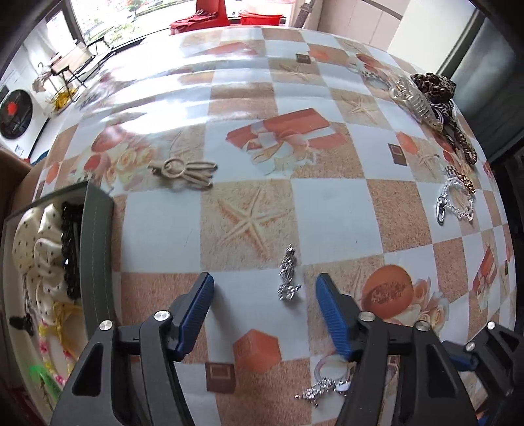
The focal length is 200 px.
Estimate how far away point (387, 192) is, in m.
0.150
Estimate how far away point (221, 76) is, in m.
0.183
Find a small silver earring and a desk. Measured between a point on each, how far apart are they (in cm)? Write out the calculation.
Small silver earring: at (288, 279), depth: about 12.6 cm
Desk: at (327, 209), depth: about 14.1 cm
Gap in the image plane: about 5.5 cm
Depth gap = 14.1 - 12.6 = 1.5 cm
Distance = sqrt(gap in the image plane^2 + depth gap^2) = sqrt(5.5^2 + 1.5^2) = 5.7 cm
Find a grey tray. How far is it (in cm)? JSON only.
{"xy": [95, 248], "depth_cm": 10.2}
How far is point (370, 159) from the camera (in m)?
0.159
